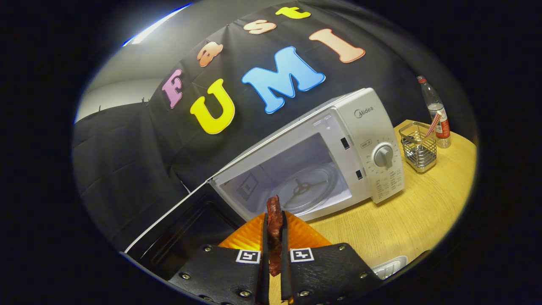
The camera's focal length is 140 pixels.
**Quick check: how far is the white microwave at pixel (364, 123) from point (194, 234)? Reply in plain English.**
Estimated: 32.3 cm.

**How much distance separates the camera from the white microwave at pixel (364, 123)? Reply in plain English.**
Roughly 15.0 cm from the viewpoint.

**Give me the range from the camera to the orange ribbed plate at pixel (250, 237). Reply in plain English.**
The depth is 8.5 cm.

**Say which is more distant from the camera: point (288, 215) or point (206, 155). Reply in plain English.**
The more distant is point (206, 155).

**what is distance of point (274, 224) to the camera
Reply in plain English.**
Estimated at 10.5 cm.

